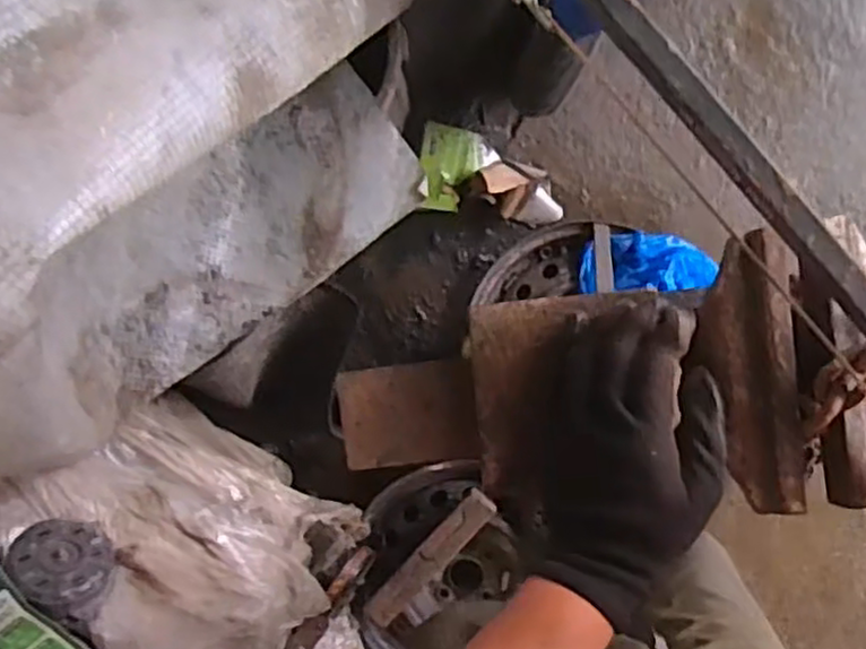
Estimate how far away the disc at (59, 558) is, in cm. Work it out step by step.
Opposite edges: (2, 564), (115, 564)
Actual size ≈ 12.1 cm
Size in pixels = 115 − 2 = 113 px
Focal length ≈ 780 px
Distance from the camera = focal length × actual size / size in pixels = 780 × 12.1 / 113 = 83.5 cm
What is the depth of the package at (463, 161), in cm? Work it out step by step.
Opposite edges: (449, 125), (449, 212)
Actual size ≈ 14.5 cm
Size in pixels = 212 − 125 = 87 px
Distance from the camera = focal length × actual size / size in pixels = 780 × 14.5 / 87 = 130.0 cm
